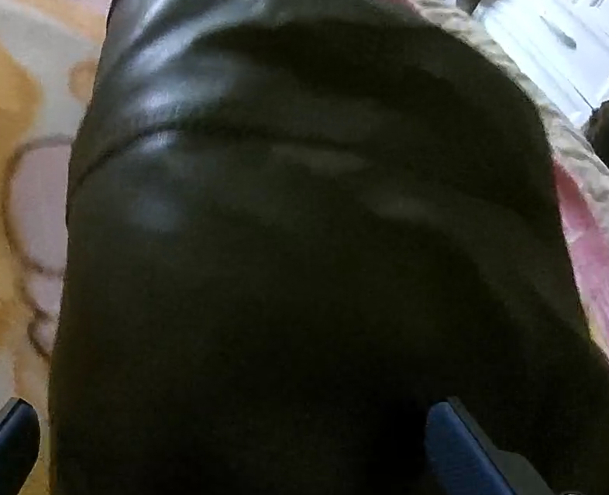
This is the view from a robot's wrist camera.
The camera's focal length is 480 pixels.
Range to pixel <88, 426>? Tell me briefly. Estimated at 9.9 centimeters.
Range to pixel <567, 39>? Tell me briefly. Estimated at 121.1 centimeters.
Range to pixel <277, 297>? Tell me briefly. Estimated at 11.7 centimeters.
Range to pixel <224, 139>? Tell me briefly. Estimated at 14.2 centimeters.
